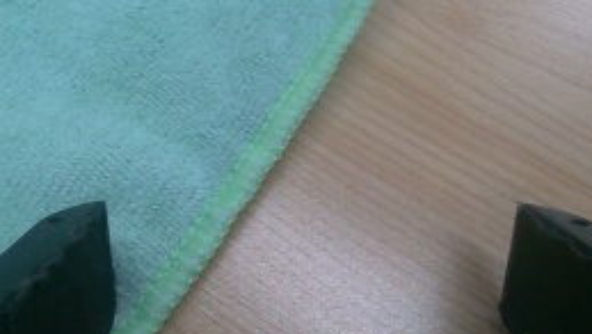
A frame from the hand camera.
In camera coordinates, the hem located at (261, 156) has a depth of 11.4 centimetres.
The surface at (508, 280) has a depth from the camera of 9.2 centimetres.
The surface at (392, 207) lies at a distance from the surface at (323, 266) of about 2.1 centimetres.
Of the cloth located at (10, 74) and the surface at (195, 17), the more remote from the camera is the surface at (195, 17).
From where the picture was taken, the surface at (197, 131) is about 11.0 centimetres away.
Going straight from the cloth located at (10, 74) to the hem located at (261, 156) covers 5.7 centimetres.
